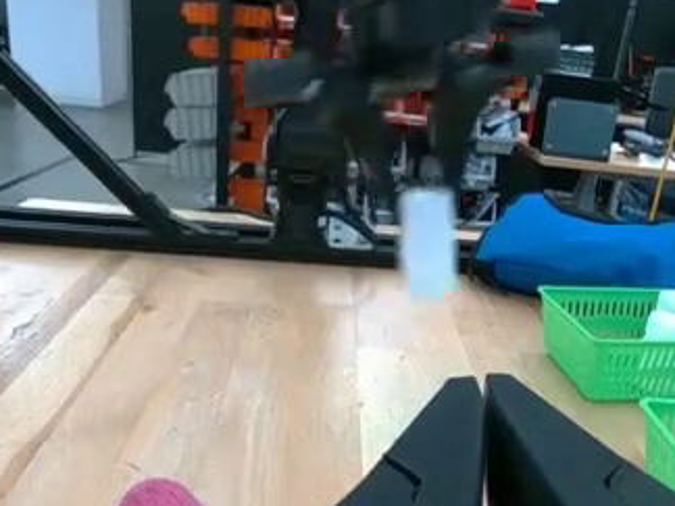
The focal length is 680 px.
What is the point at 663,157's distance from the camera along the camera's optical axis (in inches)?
92.34

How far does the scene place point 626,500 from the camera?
60mm

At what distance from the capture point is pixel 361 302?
2.149ft

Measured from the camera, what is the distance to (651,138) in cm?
264.8

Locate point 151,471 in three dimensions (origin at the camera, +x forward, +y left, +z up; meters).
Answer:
(0.388, 0.104, -0.124)

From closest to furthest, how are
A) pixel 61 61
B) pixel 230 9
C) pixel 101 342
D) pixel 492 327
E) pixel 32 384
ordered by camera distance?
pixel 32 384
pixel 101 342
pixel 492 327
pixel 230 9
pixel 61 61

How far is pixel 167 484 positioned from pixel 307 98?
20.5cm

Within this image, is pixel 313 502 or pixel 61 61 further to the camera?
pixel 61 61

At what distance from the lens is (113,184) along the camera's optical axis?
74.0cm

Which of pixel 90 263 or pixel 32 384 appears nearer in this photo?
pixel 32 384

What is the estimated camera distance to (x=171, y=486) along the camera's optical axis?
31.7 centimetres

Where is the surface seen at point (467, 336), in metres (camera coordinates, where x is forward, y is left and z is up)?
(0.593, -0.118, -0.075)

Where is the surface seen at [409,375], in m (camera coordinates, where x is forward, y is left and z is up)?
(0.517, -0.057, -0.096)

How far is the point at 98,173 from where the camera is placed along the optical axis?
73.7cm

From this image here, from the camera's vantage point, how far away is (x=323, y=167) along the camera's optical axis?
726 millimetres

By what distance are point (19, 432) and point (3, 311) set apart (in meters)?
0.197

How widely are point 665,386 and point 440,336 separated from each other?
0.193 m

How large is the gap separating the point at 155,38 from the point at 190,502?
4.114 metres

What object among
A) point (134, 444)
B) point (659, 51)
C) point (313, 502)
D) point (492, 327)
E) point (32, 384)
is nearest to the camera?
point (313, 502)

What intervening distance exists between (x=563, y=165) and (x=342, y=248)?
1620mm

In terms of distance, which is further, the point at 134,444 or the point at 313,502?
the point at 134,444

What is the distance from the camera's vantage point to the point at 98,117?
4.783 metres

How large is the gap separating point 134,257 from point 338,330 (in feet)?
0.871
